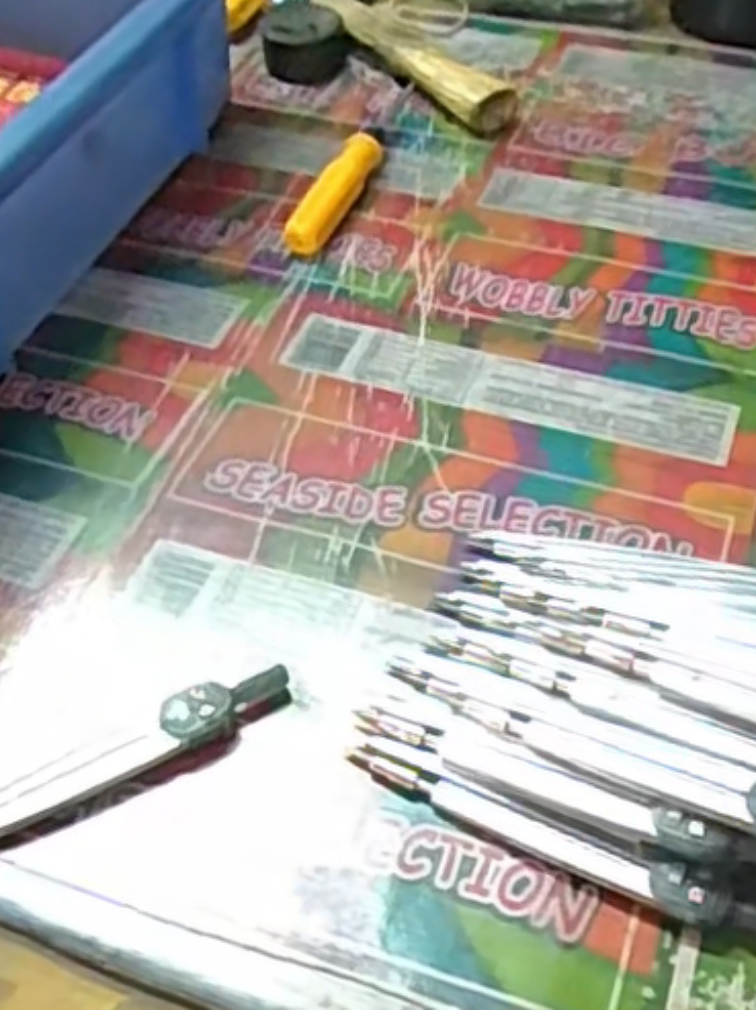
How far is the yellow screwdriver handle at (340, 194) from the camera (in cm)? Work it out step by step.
Edge pixels: (375, 135), (290, 254)
Actual size ~ 5.8 cm
Apparent size = sqrt((375 - 290)**2 + (254 - 135)**2) = 146 px
Focal length ~ 1180 px
Distance = focal length * actual size / apparent size = 1180 * 5.8 / 146 = 46.9 cm
